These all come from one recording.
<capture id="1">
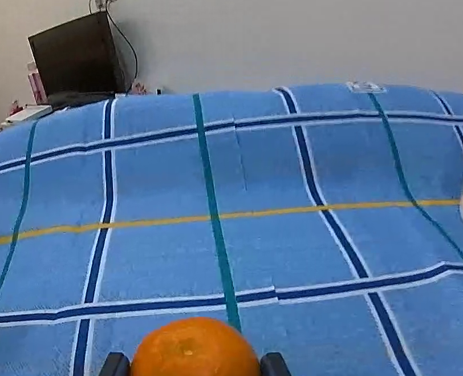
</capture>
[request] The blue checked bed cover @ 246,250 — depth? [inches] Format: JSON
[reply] {"estimate_in": 8.1}
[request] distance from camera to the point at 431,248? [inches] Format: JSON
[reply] {"estimate_in": 7.7}
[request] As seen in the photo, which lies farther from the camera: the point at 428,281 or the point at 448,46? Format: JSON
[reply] {"estimate": "point at 448,46"}
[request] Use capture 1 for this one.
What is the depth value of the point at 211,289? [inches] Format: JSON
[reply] {"estimate_in": 7.1}
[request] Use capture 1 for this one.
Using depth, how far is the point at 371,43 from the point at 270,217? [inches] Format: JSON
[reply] {"estimate_in": 41.4}
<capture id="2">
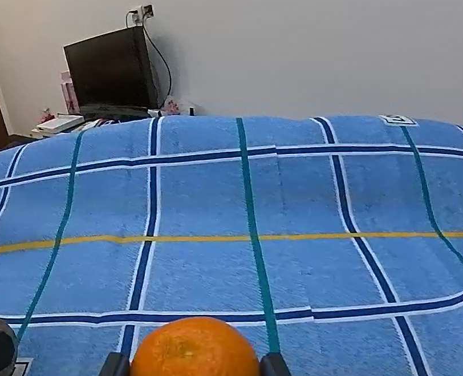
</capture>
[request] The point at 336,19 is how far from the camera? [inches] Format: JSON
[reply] {"estimate_in": 43.9}
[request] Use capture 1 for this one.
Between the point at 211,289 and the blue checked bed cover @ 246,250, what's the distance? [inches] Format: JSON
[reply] {"estimate_in": 1.4}
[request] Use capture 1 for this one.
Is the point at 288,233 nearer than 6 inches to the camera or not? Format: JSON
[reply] {"estimate": false}
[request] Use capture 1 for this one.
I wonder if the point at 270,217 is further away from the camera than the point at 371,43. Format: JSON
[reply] {"estimate": false}
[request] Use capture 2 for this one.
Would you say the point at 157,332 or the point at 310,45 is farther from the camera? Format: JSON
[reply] {"estimate": "point at 310,45"}
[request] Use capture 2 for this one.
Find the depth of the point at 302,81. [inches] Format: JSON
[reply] {"estimate_in": 51.5}
